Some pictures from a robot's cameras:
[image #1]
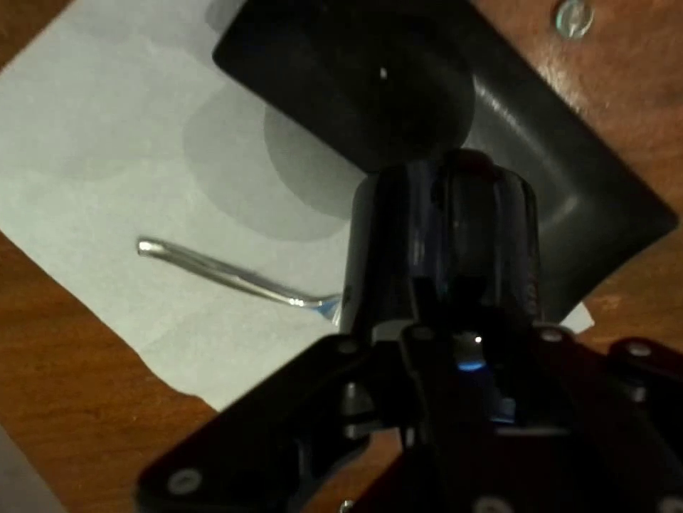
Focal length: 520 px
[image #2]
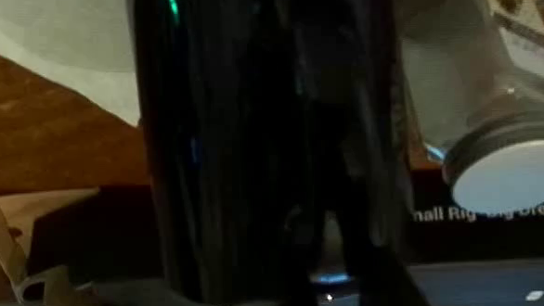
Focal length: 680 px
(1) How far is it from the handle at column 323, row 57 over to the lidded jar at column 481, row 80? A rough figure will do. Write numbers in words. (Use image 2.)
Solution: one hundred millimetres
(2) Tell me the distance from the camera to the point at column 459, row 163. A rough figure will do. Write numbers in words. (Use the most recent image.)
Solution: two hundred thirty millimetres
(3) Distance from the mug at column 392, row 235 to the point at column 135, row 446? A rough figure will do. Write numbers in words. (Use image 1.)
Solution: three hundred seventy-two millimetres
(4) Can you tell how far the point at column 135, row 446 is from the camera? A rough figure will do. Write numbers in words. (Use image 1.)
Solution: four hundred forty-one millimetres
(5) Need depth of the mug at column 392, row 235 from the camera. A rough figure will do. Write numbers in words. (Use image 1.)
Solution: one hundred sixty-five millimetres
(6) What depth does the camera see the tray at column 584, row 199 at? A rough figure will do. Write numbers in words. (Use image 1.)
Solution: two hundred ninety-two millimetres
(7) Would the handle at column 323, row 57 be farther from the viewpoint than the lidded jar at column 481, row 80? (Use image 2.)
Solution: no
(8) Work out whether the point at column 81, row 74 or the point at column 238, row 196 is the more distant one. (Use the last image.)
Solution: the point at column 81, row 74
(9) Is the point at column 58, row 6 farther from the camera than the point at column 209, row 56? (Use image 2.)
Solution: yes
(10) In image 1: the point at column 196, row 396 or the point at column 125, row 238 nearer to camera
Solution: the point at column 125, row 238
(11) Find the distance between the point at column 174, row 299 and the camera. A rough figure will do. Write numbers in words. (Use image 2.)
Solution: three hundred seventy-three millimetres
